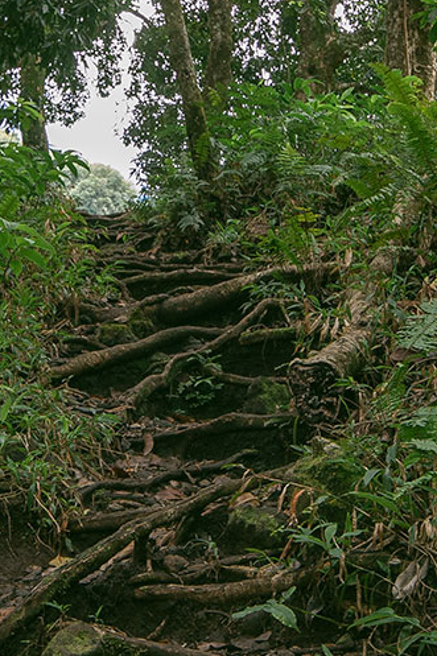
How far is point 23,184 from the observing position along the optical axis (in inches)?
278

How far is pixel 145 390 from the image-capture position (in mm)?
5453

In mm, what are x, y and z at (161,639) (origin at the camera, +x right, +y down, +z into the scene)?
(-209, 1084, 3429)

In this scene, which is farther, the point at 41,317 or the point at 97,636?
the point at 41,317

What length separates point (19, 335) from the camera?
215 inches

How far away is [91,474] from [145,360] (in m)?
1.47

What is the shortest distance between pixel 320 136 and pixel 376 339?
3.62 metres

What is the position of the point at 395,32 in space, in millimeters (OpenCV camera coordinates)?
(1912, -3225, 10262)

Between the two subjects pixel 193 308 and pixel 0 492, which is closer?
pixel 0 492

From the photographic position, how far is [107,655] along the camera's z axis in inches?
126

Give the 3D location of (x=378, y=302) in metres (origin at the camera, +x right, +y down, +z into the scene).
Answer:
(0.77, -0.13, 4.75)

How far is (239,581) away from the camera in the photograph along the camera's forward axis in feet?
11.5

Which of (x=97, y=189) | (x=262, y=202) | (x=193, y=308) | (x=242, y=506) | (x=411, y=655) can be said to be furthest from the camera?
(x=97, y=189)

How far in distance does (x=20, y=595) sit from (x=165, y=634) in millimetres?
604

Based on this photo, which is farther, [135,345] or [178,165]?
[178,165]

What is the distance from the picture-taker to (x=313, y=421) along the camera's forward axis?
423 centimetres

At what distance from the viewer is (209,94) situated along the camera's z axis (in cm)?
936

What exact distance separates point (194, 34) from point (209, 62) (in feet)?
7.80

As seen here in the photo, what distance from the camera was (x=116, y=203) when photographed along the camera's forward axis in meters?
30.8

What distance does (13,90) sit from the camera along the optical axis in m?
13.1

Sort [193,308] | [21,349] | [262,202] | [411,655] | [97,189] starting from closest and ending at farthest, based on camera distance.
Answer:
[411,655] → [21,349] → [193,308] → [262,202] → [97,189]

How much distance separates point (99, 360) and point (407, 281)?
1.95 metres

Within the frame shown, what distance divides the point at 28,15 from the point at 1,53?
0.54m
